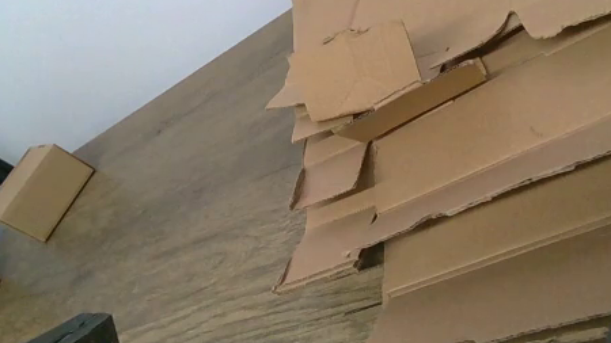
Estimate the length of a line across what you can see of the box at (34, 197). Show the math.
Actual size ≈ 10.9 cm
Opposite edges: (13, 228), (65, 152)
Size in pixels = √((65 − 13)² + (228 − 152)²) = 92 px
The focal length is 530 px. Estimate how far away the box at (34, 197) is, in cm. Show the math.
Distance from the camera = focal length × actual size / size in pixels = 530 × 10.9 / 92 = 62.8 cm
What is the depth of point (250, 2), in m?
0.644
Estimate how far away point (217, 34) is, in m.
0.681
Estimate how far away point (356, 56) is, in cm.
33.1
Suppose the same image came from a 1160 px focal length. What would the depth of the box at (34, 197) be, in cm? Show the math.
Distance from the camera = focal length × actual size / size in pixels = 1160 × 10.9 / 92 = 137.4 cm
